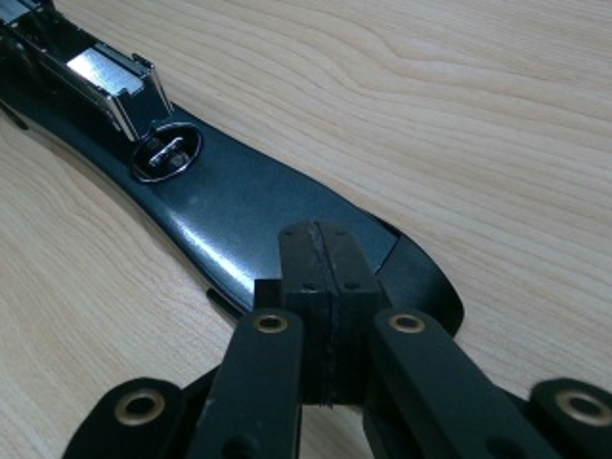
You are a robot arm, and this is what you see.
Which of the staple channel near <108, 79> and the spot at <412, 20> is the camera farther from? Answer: spot at <412, 20>
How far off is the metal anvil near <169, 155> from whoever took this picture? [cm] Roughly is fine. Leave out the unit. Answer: 14
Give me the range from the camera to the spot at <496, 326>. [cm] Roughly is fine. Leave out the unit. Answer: 12
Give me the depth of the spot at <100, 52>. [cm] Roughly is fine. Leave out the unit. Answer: 13
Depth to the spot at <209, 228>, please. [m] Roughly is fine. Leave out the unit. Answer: 0.13
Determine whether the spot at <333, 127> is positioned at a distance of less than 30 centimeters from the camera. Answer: Yep
